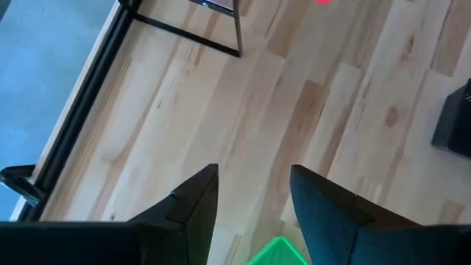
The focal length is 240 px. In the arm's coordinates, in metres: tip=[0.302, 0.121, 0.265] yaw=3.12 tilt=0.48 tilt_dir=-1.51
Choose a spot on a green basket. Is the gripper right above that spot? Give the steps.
Green basket: at (278, 253)
Going straight down, the gripper lands at: (251, 168)
Gap right in the picture ≈ 0.041 m
Gap up in the picture ≈ -0.133 m
Picture right, in the arm's axes = (cos(yaw), sin(yaw)) = (cos(3.12), sin(3.12)) = (-1.000, 0.022)
Picture up, in the arm's axes = (-sin(yaw), cos(yaw)) = (-0.022, -1.000)
Move = gap right × picture right + gap up × picture up = 0.041 × (-1.000, 0.022) + (-0.133) × (-0.022, -1.000) = (-0.038, 0.134) m
Target = tip + move = (0.302, 0.121) + (-0.038, 0.134) = (0.264, 0.255) m
Length of the move = √((-0.038)² + 0.134²) = 0.139 m
Lined up (within 0.02 m)? 0.139 ≥ 0.02, so no
